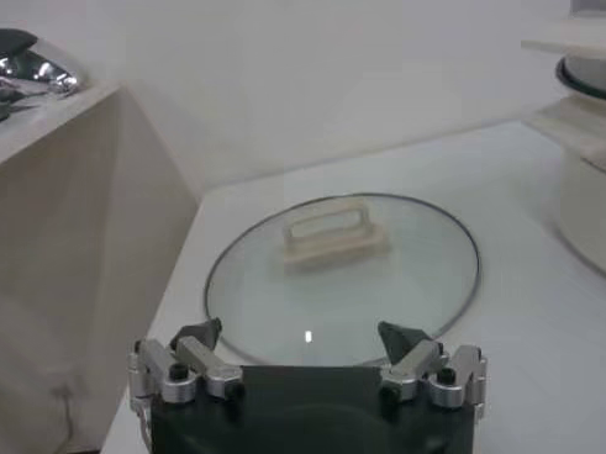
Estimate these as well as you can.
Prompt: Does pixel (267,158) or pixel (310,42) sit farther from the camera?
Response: Pixel (267,158).

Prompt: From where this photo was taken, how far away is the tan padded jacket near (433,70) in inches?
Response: No tan padded jacket in view.

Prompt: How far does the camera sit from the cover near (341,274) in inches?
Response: ~16.5 inches.

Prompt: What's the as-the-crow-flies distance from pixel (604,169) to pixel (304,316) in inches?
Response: ~10.5 inches.

